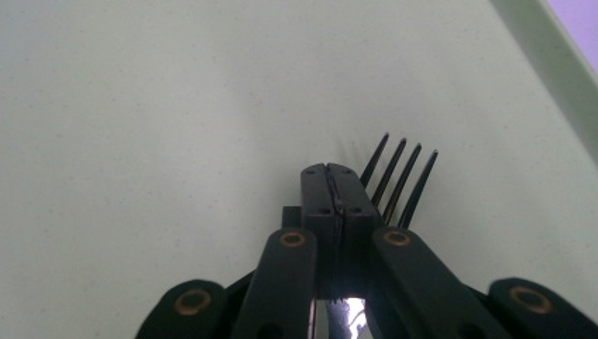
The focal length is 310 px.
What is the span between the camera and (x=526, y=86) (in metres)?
0.13

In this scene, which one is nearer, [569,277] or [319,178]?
[319,178]

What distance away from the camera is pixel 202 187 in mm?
113

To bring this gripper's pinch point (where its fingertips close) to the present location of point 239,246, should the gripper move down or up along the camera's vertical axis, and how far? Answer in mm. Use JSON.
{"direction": "down", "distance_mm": 21}

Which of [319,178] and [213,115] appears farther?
[213,115]

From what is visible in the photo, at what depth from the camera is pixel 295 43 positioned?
0.13m

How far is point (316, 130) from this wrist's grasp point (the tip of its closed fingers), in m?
0.02

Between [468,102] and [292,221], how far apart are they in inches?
3.66

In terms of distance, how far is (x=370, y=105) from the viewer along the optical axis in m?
0.12

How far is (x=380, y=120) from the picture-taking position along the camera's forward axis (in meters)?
0.12

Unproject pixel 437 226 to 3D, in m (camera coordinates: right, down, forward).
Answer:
(0.052, 0.021, 0.114)

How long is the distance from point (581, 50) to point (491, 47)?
0.145ft

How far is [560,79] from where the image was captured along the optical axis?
12.1 cm

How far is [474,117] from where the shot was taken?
12.4 cm

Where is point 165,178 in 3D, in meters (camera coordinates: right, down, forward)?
(-0.049, 0.004, 0.113)

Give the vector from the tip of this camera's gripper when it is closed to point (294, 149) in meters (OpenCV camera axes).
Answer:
(-0.011, -0.014, 0.005)

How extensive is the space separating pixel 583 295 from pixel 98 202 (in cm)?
17.9

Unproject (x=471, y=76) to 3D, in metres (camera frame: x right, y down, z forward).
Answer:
(0.072, -0.038, 0.127)

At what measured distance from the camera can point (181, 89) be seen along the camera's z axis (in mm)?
121

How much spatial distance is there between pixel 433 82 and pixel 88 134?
0.451 feet

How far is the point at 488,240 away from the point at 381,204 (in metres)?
0.04

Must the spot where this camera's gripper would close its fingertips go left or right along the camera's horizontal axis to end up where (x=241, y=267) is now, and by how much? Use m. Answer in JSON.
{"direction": "left", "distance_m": 0.029}

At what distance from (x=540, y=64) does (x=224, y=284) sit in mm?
151

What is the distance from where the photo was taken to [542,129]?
4.86 inches

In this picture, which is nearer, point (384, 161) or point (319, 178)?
point (319, 178)
